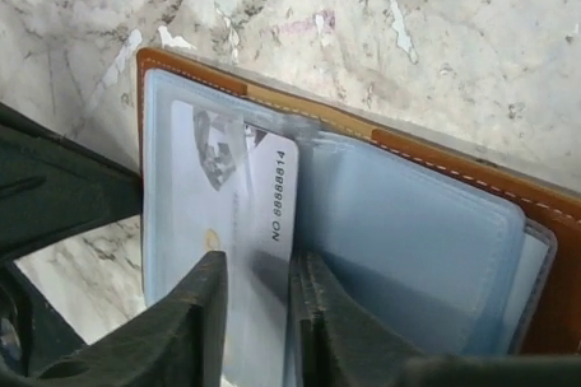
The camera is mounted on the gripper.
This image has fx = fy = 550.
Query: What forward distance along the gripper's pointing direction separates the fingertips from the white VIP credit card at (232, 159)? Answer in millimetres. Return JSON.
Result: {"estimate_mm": 24}
